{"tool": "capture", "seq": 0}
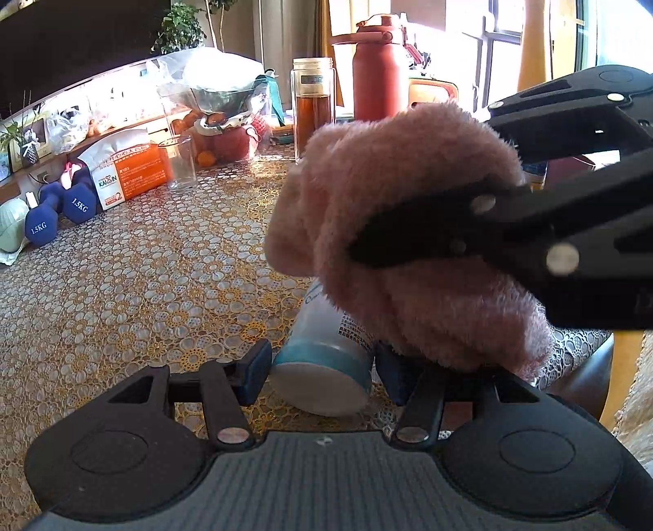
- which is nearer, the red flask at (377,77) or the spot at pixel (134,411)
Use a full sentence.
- Of the red flask at (377,77) and the spot at pixel (134,411), the one in front from the camera's view is the spot at pixel (134,411).
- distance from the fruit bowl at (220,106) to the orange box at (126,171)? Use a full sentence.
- From the fruit bowl at (220,106) to the orange box at (126,171) it is 18.9 cm.
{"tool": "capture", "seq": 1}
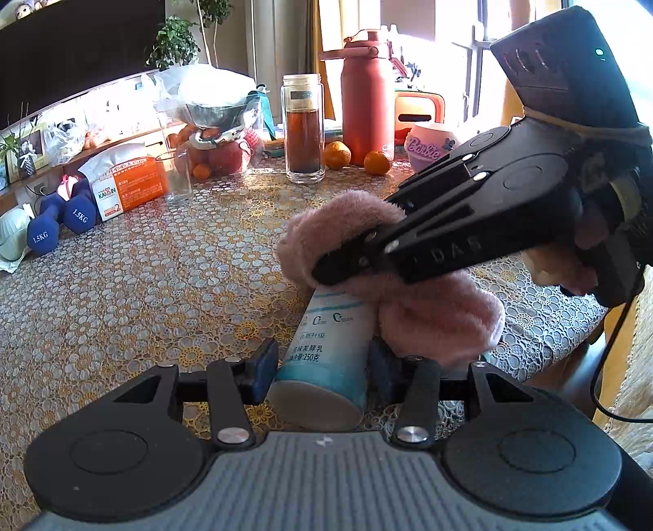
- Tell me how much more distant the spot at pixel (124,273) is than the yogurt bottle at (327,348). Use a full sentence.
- The spot at pixel (124,273) sits deeper in the scene than the yogurt bottle at (327,348), by 15.9 cm.
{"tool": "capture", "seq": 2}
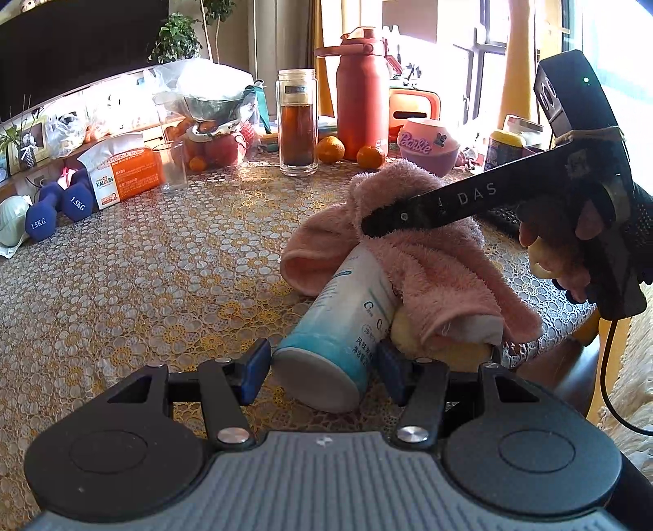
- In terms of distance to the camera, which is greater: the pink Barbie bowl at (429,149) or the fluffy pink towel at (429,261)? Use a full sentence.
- Between the pink Barbie bowl at (429,149) and the fluffy pink towel at (429,261), the object deeper in the scene is the pink Barbie bowl.
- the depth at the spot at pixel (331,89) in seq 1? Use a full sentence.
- From where the picture was taken, the spot at pixel (331,89) in seq 1 is about 132.0 cm away.
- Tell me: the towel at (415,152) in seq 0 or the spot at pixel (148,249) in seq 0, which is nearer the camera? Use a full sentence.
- Comparing the towel at (415,152) in seq 0 with the spot at pixel (148,249) in seq 0, the nearer to the camera is the towel at (415,152) in seq 0.
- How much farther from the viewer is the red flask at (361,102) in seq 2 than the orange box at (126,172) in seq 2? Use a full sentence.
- The additional distance from the camera to the red flask at (361,102) in seq 2, beyond the orange box at (126,172) in seq 2, is 6.9 cm.
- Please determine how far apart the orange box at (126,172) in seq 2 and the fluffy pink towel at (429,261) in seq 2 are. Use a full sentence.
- The direct distance between the orange box at (126,172) in seq 2 and the fluffy pink towel at (429,261) in seq 2 works out to 48.5 cm.
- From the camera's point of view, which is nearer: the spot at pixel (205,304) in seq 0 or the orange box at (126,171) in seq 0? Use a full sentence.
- Of the spot at pixel (205,304) in seq 0 and the orange box at (126,171) in seq 0, the lower depth value goes to the spot at pixel (205,304) in seq 0.
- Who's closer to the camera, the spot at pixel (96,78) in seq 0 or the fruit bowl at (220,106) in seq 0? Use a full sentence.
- In the depth comparison of the spot at pixel (96,78) in seq 0 and the fruit bowl at (220,106) in seq 0, the closer one is the fruit bowl at (220,106) in seq 0.
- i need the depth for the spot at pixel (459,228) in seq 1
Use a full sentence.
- Measured from the camera, the spot at pixel (459,228) in seq 1 is 9.8 cm away.
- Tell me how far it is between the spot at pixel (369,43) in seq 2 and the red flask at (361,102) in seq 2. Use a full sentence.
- Between the spot at pixel (369,43) in seq 2 and the red flask at (361,102) in seq 2, the distance is 11.9 cm.
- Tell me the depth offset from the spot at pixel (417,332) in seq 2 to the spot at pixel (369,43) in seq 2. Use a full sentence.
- Depth-wise, the spot at pixel (369,43) in seq 2 exceeds the spot at pixel (417,332) in seq 2 by 27.1 cm.
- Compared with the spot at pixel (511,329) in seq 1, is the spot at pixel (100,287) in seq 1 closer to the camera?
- No
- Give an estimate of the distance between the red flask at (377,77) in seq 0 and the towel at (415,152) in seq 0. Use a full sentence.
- The straight-line distance between the red flask at (377,77) in seq 0 and the towel at (415,152) in seq 0 is 45.7 cm.
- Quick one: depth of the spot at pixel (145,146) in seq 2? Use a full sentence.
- The spot at pixel (145,146) in seq 2 sits 44.5 cm from the camera.
